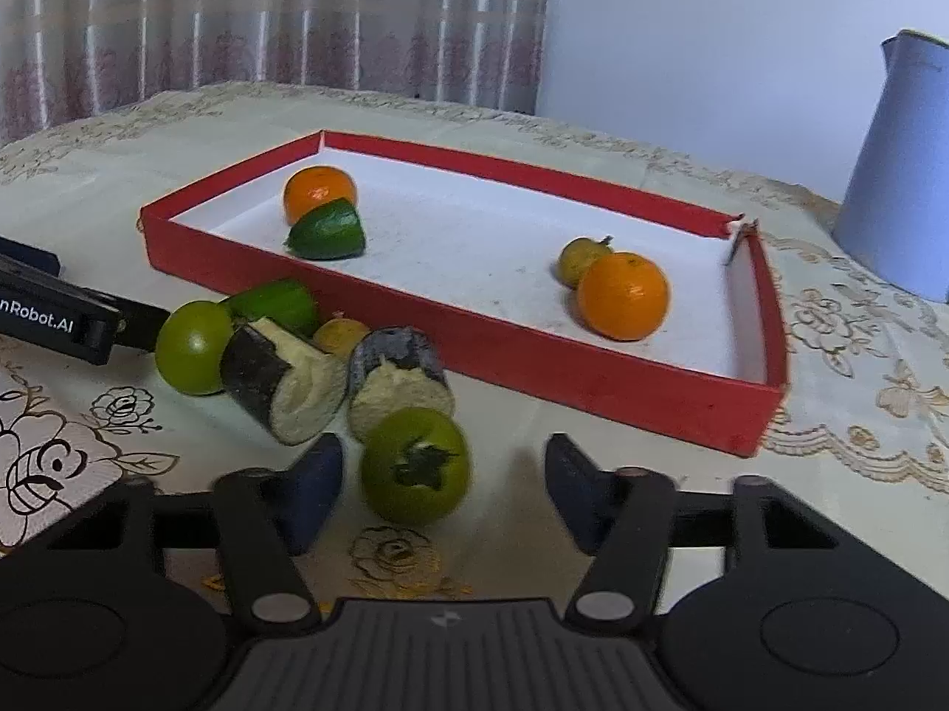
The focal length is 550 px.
camera-to-green fruit at (x=413, y=469) distance: 144 mm
camera-to-orange at (x=623, y=296) distance: 235 mm
camera-to-small yellow fruit at (x=578, y=253) distance: 274 mm
the green fruit at (x=413, y=469) breadth: 31 mm
